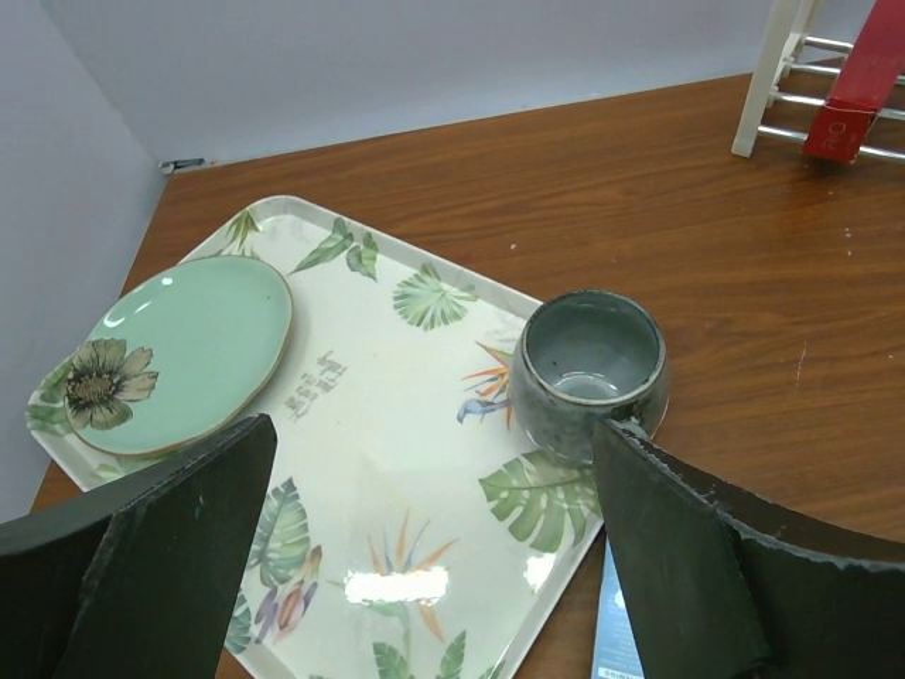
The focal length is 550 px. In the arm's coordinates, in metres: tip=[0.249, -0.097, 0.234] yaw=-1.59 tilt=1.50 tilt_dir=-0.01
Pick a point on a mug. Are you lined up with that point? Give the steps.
Mug: at (588, 360)
Going straight down, the gripper lands at: (508, 612)
Error right in the image ≈ 0.067 m
Error up in the image ≈ 0.150 m
Image right, in the arm's axes = (cos(yaw), sin(yaw)) = (cos(-1.59), sin(-1.59)) = (-0.019, -1.000)
Image up, in the arm's axes = (-sin(yaw), cos(yaw)) = (1.000, -0.019)
Move = error right × image right + error up × image up = 0.067 × (-0.019, -1.000) + 0.150 × (1.000, -0.019) = (0.149, -0.070) m
Target = tip + move = (0.249, -0.097) + (0.149, -0.070) = (0.398, -0.167) m
Distance to move = √(0.149² + (-0.070)²) = 0.165 m
Lined up (within 0.02 m)? 0.165 ≥ 0.02, so no
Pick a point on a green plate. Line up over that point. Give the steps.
Green plate: at (190, 345)
Going straight down, the gripper lands at: (508, 612)
Error right in the image ≈ -0.256 m
Error up in the image ≈ 0.214 m
Image right, in the arm's axes = (cos(yaw), sin(yaw)) = (cos(-1.59), sin(-1.59)) = (-0.019, -1.000)
Image up, in the arm's axes = (-sin(yaw), cos(yaw)) = (1.000, -0.019)
Move = error right × image right + error up × image up = -0.256 × (-0.019, -1.000) + 0.214 × (1.000, -0.019) = (0.219, 0.252) m
Target = tip + move = (0.249, -0.097) + (0.219, 0.252) = (0.468, 0.155) m
Distance to move = √(0.219² + 0.252²) = 0.334 m
Lined up before moving (within 0.02 m)? 0.334 ≥ 0.02, so no
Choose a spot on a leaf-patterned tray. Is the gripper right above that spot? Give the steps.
Leaf-patterned tray: at (422, 541)
Going straight down, the gripper lands at: (508, 612)
Error right in the image ≈ -0.052 m
Error up in the image ≈ 0.043 m
Image right, in the arm's axes = (cos(yaw), sin(yaw)) = (cos(-1.59), sin(-1.59)) = (-0.019, -1.000)
Image up, in the arm's axes = (-sin(yaw), cos(yaw)) = (1.000, -0.019)
Move = error right × image right + error up × image up = -0.052 × (-0.019, -1.000) + 0.043 × (1.000, -0.019) = (0.044, 0.051) m
Target = tip + move = (0.249, -0.097) + (0.044, 0.051) = (0.293, -0.046) m
Distance to move = √(0.044² + 0.051²) = 0.067 m
Lined up (within 0.02 m)? 0.067 ≥ 0.02, so no
